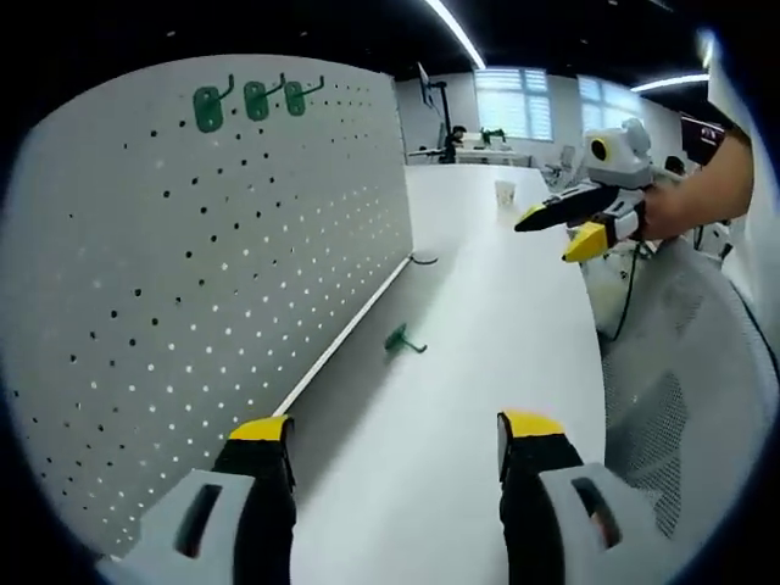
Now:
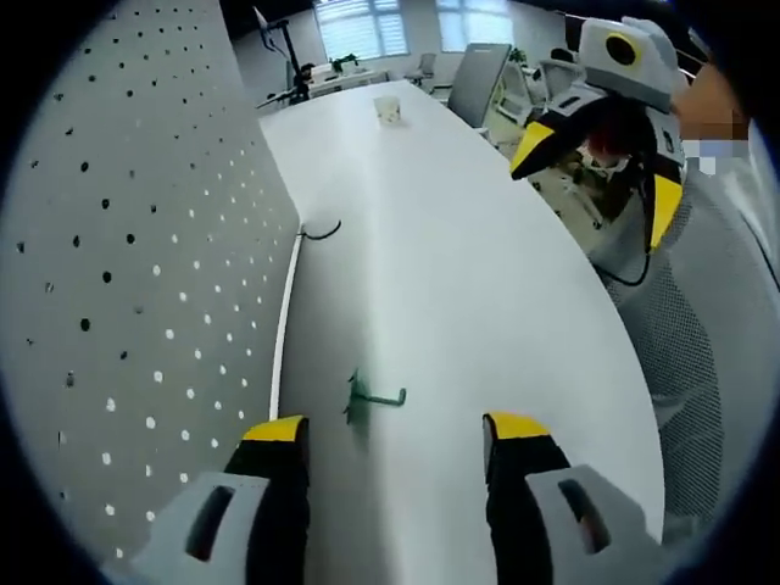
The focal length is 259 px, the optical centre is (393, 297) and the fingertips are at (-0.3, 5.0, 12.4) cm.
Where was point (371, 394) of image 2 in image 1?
[407, 339]
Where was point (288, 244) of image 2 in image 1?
[397, 259]
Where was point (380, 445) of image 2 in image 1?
[399, 367]
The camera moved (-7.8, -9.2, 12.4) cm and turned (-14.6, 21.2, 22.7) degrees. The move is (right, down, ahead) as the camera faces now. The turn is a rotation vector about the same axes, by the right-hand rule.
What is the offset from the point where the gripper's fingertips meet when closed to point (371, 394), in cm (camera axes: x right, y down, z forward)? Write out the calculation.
Same point in image 1: (407, 339)
Lens distortion: small
With the camera's turn undone = (407, 339) rotated by (14.6, -21.2, -22.7) degrees = (313, 285)
Disparity in y = 285 - 394 = -109 px
Pixels from centre = 285 - 297 = -12 px
Depth = (focal length * move down - pixels from centre * move ahead) / disparity = (259 * (-9.2) - (-12) * 12.4) / (-109) = (-2382.8 - (-148.8)) / (-109) = -2234 / (-109) = 20.5 cm
Right of the camera ~ -1.8 cm
Down from the camera ~ 8.0 cm
Offset = (right, down, depth) - fingertips = (-1.8, 8.0, 20.5) - (-0.3, 5.0, 12.4) = (-1.5, 3.0, 8.1) cm
Between the fingers? no
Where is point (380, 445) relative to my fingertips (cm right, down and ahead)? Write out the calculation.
Same point in image 1: (399, 367)
Lens distortion: too large to triangulate
Depth by eye ~ 17.4 cm
Right of the camera ~ -1.0 cm
Down from the camera ~ 11.2 cm
Offset = (right, down, depth) - fingertips = (-1.0, 11.2, 17.4) - (-0.3, 5.0, 12.4) = (-0.7, 6.2, 5.0) cm
Between the fingers? no
